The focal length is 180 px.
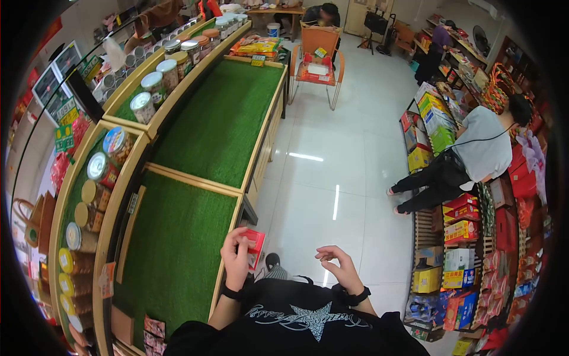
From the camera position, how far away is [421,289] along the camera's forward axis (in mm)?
923

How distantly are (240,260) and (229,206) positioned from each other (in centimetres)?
53.6

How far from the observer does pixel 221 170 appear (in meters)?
0.924

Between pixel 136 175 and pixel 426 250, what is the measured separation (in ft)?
7.229

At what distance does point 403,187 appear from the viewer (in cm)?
138.0

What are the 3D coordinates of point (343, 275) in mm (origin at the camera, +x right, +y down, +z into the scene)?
(133, 224, 339)

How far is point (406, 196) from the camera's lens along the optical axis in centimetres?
160.5

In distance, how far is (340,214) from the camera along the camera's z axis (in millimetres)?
3888

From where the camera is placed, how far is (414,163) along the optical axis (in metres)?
1.559

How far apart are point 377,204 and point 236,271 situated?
1585 millimetres

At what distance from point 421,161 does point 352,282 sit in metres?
1.786

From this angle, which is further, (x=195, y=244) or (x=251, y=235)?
(x=251, y=235)

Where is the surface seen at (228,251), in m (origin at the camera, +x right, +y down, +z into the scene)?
(-0.112, 0.159, 0.337)

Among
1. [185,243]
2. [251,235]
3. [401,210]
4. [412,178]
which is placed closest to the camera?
[185,243]

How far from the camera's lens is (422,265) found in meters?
1.080

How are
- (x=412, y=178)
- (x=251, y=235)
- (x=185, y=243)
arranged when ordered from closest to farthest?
(x=185, y=243)
(x=251, y=235)
(x=412, y=178)

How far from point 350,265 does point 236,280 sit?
0.254 metres

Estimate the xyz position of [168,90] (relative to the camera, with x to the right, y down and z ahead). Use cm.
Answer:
(-47.3, -34.6, 58.6)

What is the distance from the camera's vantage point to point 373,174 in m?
1.689

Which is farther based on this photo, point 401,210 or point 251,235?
point 401,210

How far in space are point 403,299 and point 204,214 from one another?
1.759m

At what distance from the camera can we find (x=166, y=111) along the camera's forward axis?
573mm
